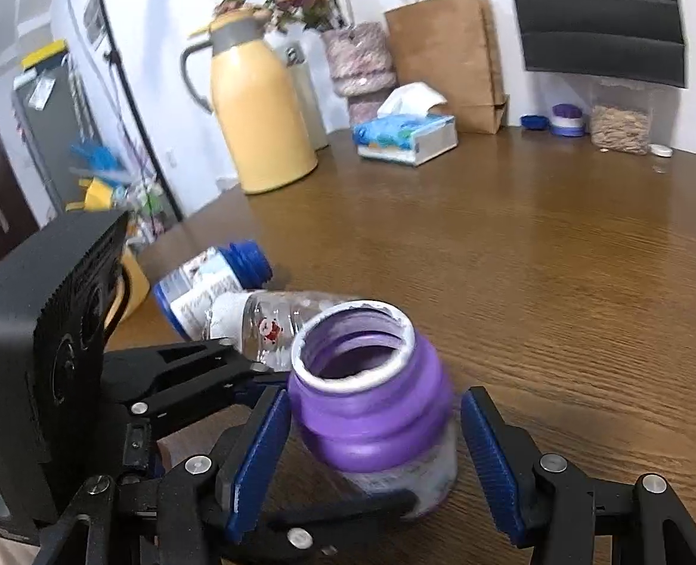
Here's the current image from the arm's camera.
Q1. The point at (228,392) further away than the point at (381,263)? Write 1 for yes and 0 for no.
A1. 0

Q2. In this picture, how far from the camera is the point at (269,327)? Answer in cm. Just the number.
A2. 20.6

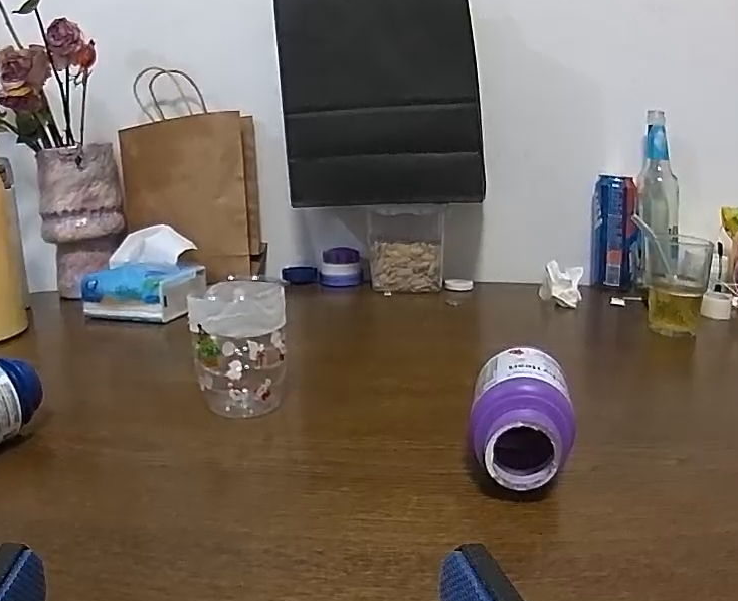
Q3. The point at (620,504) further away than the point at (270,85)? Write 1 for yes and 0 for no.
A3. 0

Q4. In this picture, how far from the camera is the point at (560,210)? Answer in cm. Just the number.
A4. 88.0

